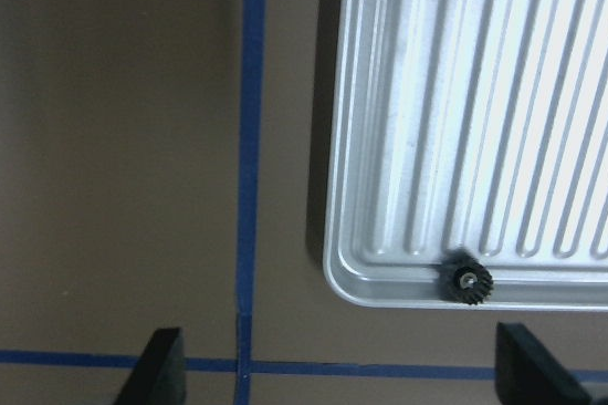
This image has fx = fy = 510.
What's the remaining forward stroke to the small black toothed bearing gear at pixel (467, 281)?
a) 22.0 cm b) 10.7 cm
b
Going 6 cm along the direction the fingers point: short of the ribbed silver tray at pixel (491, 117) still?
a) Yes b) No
a
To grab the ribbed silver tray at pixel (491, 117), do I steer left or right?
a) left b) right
b
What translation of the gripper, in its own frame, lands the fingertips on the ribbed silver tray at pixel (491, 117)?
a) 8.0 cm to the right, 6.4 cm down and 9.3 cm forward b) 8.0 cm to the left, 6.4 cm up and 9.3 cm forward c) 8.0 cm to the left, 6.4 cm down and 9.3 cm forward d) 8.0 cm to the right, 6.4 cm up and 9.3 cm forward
d
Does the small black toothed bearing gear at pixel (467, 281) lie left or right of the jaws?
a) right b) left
a
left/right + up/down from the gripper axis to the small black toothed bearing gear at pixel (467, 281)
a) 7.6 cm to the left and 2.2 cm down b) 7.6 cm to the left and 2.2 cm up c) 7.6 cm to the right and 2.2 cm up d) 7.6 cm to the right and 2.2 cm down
d
